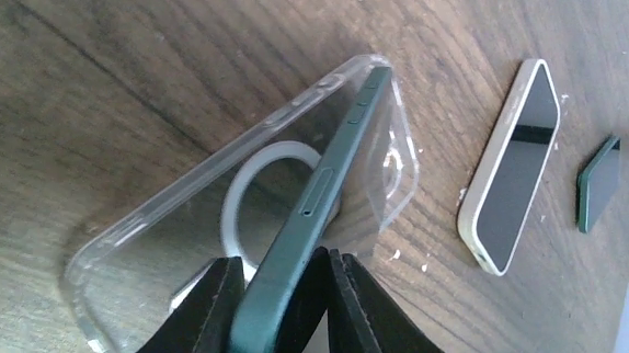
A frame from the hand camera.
Operator: Which side border of the image, right or left, has less space between it and the case near x=128, y=276?
Robot: Left
Operator: To come at the phone near x=503, y=186 from its side facing the gripper, should you approach it from its left or right, in the camera's view?
Robot: Left
